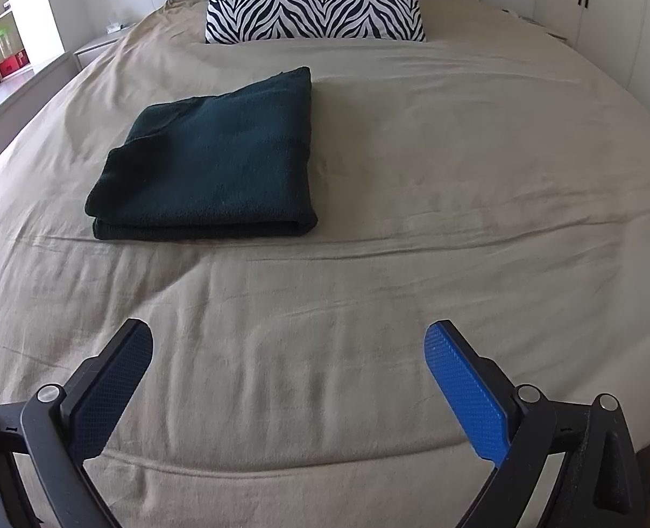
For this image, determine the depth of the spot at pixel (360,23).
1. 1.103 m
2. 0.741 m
2.
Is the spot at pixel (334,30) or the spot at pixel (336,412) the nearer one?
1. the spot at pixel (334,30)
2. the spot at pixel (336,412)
2.
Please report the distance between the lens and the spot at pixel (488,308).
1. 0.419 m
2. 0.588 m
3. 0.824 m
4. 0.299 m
4.
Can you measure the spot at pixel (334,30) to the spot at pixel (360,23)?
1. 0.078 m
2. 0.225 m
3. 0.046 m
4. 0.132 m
1.
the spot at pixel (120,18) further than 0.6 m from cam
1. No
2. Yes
2.
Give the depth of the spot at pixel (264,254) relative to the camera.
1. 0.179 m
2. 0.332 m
2.
